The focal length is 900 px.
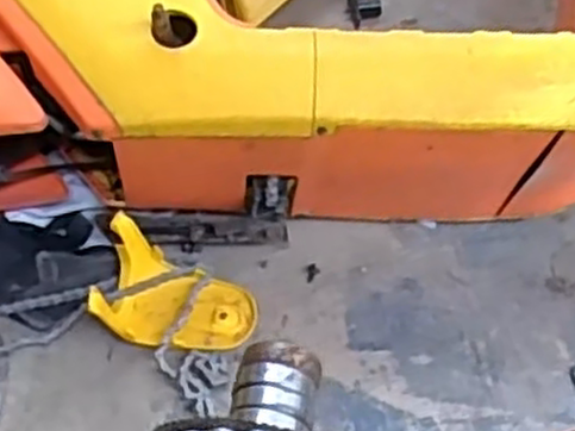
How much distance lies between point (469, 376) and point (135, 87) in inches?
17.38

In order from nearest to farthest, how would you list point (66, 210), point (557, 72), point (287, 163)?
point (557, 72)
point (287, 163)
point (66, 210)

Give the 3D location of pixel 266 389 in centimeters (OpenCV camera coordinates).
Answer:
(-0.9, 7.0, 36.6)

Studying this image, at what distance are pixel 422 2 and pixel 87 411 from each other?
2.384 ft

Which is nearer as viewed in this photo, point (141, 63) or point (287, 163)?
point (141, 63)

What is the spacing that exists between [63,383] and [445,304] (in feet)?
1.315

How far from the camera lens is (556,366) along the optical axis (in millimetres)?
936

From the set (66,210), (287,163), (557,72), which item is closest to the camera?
(557,72)

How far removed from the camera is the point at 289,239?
1.016 meters

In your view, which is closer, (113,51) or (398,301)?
(113,51)

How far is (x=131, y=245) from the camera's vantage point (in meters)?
0.938

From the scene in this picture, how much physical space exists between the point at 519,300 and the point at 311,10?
1.604 feet

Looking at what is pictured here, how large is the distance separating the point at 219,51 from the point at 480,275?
0.389 m

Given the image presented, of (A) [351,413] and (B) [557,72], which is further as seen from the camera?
(A) [351,413]

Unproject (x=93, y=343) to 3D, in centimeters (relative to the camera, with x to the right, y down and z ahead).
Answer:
(-19.9, 13.1, 93.4)

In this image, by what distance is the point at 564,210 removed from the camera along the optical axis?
3.408 ft

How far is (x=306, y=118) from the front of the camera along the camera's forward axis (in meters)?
0.808

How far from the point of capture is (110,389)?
2.878 ft

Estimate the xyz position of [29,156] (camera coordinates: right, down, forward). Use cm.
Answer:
(-28.0, -6.4, 98.1)

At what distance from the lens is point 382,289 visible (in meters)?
0.967

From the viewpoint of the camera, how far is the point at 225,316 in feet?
3.081

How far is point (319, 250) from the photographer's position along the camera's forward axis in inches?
39.77

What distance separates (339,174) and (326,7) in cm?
39.4
